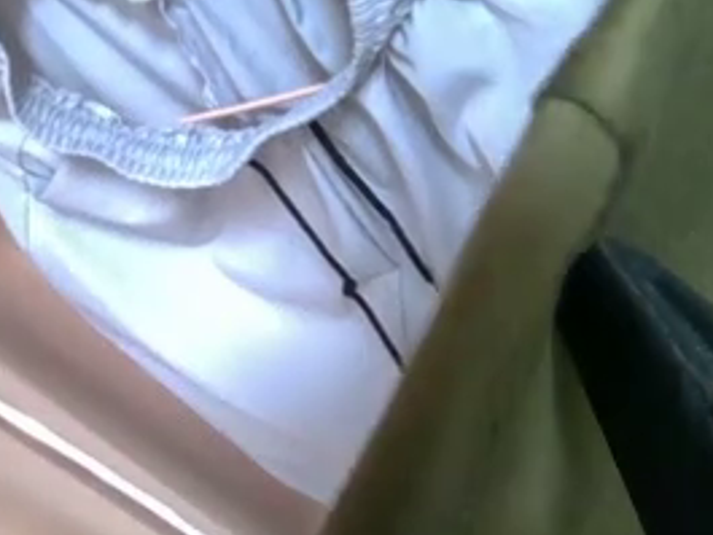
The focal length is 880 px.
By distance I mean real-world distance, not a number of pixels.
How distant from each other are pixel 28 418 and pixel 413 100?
1.821ft

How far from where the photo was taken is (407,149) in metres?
0.322

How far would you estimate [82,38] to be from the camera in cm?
35.6

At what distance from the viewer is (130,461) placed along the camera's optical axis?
0.817m

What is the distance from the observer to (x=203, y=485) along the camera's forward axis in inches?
35.06

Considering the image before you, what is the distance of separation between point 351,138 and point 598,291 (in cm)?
18.5

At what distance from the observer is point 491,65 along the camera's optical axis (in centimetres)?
29.2

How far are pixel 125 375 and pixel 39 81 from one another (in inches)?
17.95

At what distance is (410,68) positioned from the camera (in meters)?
0.294

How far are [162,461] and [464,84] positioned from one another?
644 mm

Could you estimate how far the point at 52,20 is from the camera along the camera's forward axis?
34.9 centimetres

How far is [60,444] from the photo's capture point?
0.759 meters

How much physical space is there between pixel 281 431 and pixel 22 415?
0.354 m

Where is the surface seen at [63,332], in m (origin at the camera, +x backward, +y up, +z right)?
(-0.732, -0.056, -0.257)

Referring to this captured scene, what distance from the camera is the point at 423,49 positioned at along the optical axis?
0.947 feet

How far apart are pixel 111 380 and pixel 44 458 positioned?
94 millimetres

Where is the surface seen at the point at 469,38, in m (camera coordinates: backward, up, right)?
(-0.288, 0.071, 0.033)

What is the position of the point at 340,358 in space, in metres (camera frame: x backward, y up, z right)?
(-0.444, -0.046, -0.010)
